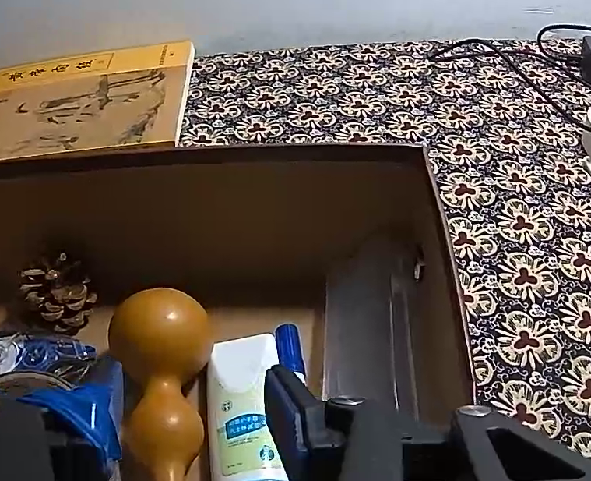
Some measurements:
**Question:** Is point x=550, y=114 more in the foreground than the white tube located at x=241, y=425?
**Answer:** No.

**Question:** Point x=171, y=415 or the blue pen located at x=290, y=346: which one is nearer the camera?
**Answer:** The nearer one is point x=171, y=415.

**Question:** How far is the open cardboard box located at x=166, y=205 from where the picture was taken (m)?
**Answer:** Close to 0.322 m.

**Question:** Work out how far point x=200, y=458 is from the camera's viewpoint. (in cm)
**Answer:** 29.0 cm.

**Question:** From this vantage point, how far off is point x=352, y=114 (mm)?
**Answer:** I'd say 508 mm.

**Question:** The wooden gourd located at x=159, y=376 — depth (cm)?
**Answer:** Around 29.1 cm.

